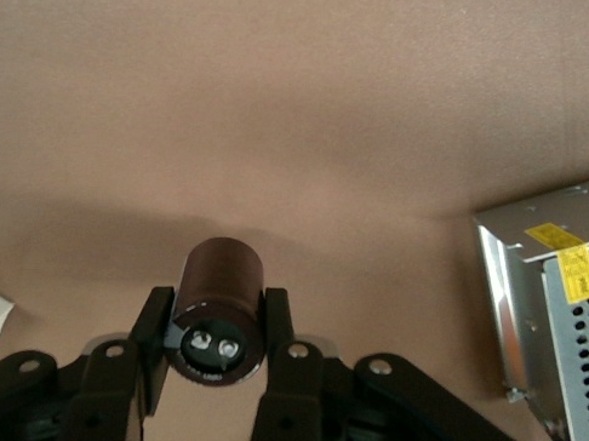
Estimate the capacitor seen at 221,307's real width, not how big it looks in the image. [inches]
Roughly 1.1 inches.
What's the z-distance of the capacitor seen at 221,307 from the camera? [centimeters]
Roughly 13.3 centimeters.
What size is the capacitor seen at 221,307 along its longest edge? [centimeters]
close to 4.8 centimeters
